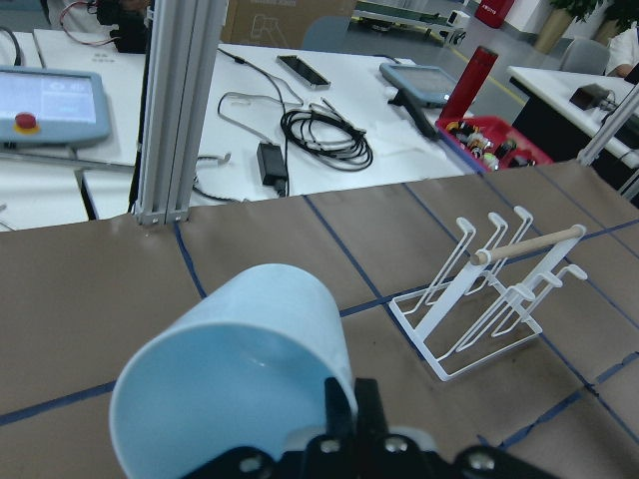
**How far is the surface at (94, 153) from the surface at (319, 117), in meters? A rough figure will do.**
Approximately 0.54 meters

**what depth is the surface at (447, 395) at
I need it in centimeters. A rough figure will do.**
Approximately 59 centimeters

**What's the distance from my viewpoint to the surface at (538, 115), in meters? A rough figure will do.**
Approximately 2.03 meters

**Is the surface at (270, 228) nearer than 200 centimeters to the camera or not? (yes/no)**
Yes

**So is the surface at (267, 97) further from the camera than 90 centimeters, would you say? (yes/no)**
Yes

